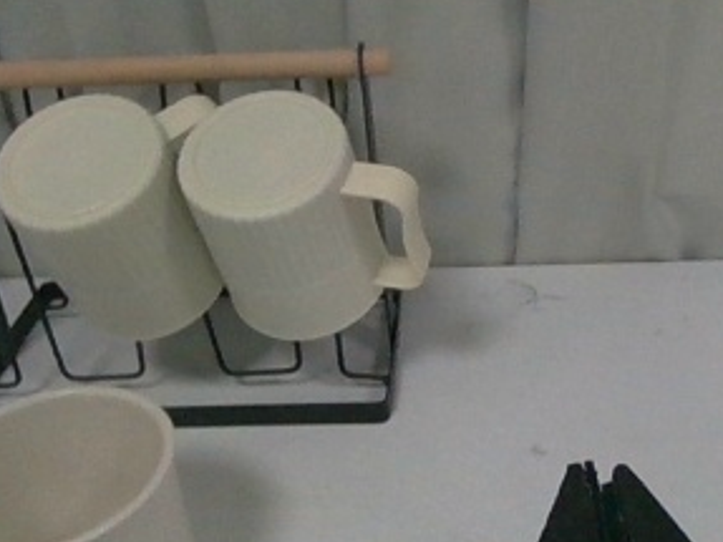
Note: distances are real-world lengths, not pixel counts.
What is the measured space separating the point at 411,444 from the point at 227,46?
0.761 feet

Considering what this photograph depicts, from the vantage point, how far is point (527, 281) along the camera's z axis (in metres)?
0.620

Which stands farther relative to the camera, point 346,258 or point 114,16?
point 114,16

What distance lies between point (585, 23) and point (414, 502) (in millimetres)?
258

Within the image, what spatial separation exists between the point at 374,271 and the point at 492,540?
0.137 meters

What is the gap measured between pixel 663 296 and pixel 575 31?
0.576ft

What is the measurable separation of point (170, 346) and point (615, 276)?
0.271 metres

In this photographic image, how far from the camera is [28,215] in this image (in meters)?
0.439

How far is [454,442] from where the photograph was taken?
0.506 meters

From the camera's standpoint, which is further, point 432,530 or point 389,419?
point 389,419

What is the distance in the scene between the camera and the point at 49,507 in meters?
0.445

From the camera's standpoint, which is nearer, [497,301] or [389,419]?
[389,419]

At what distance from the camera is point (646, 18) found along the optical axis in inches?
20.04

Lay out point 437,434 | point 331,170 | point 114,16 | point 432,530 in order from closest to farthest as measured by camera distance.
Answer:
point 331,170
point 432,530
point 437,434
point 114,16

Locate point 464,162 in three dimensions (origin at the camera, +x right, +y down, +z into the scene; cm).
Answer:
(6.1, -6.3, 58.2)

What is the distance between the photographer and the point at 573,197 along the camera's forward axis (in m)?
0.589

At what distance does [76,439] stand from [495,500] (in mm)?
188

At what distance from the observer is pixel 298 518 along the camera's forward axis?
0.472m

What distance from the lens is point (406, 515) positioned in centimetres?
46.6

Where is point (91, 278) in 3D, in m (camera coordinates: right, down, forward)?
(-0.119, 0.003, 0.465)

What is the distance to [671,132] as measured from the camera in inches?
21.78

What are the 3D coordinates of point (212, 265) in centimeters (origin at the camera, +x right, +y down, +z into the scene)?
(-7.0, -0.2, 49.1)

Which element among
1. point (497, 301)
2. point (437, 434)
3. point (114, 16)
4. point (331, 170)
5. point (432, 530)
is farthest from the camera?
point (497, 301)
